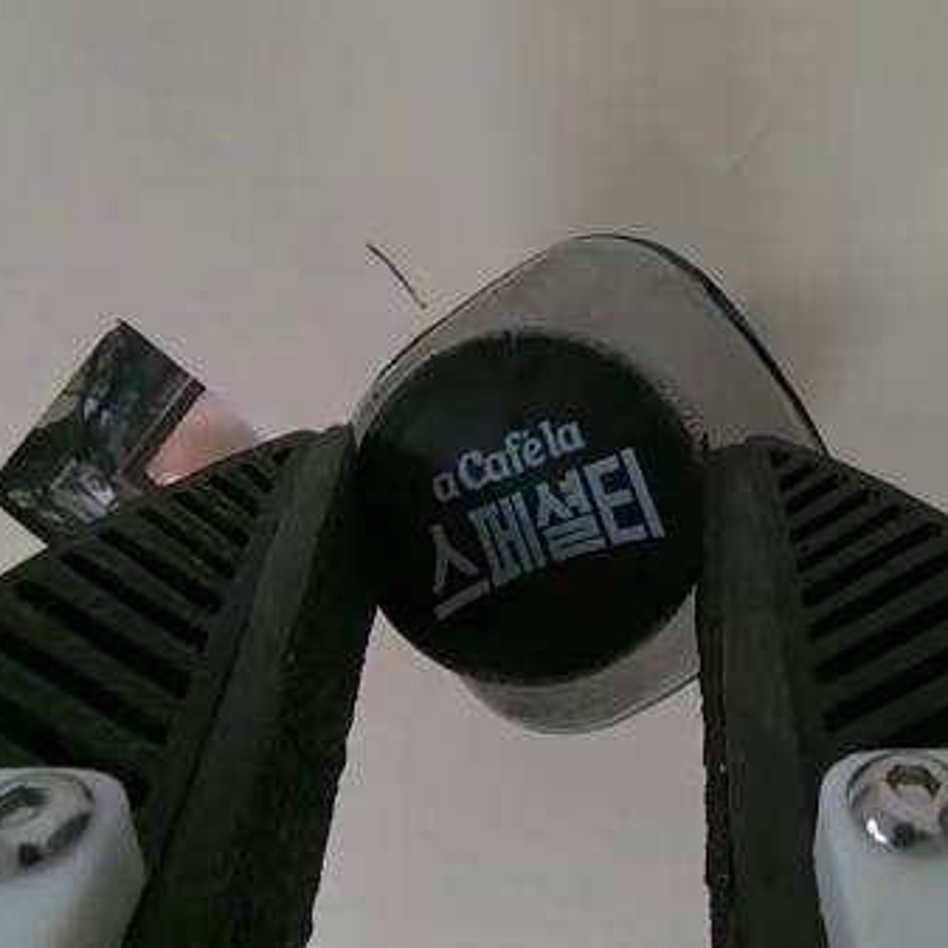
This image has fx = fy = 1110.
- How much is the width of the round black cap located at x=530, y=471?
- The round black cap located at x=530, y=471: about 35 mm.
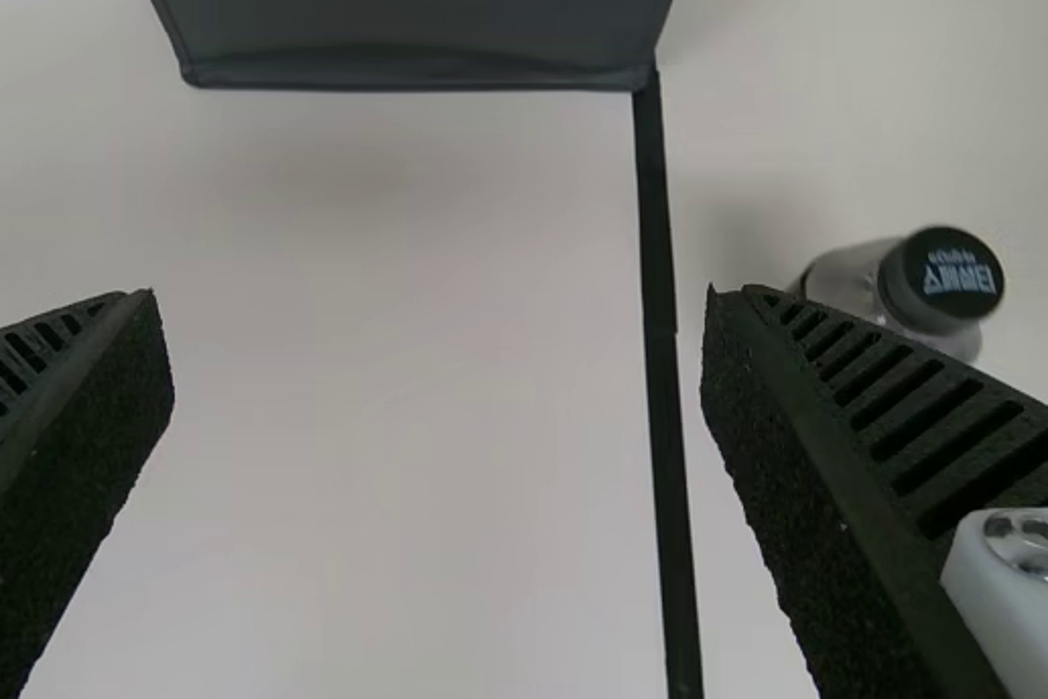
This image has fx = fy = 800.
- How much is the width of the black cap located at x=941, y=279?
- The black cap located at x=941, y=279: about 42 mm.
